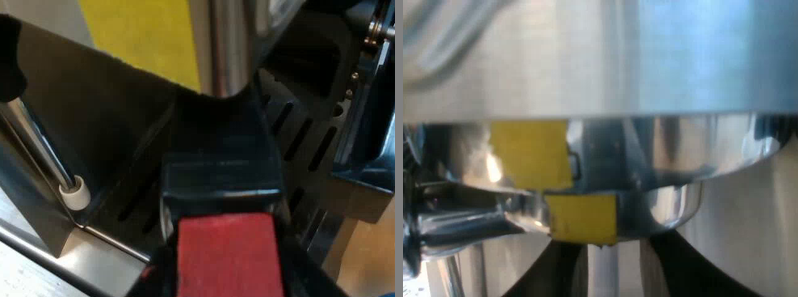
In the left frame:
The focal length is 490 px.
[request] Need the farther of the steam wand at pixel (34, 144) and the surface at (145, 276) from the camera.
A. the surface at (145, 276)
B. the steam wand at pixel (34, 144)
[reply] B
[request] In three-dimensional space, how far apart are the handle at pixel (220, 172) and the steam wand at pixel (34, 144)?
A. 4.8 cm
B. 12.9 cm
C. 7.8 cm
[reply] B
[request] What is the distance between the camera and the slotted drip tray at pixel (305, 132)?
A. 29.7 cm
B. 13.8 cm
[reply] A
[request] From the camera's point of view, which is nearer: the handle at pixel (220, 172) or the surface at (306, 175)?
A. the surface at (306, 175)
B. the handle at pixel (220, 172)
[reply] B
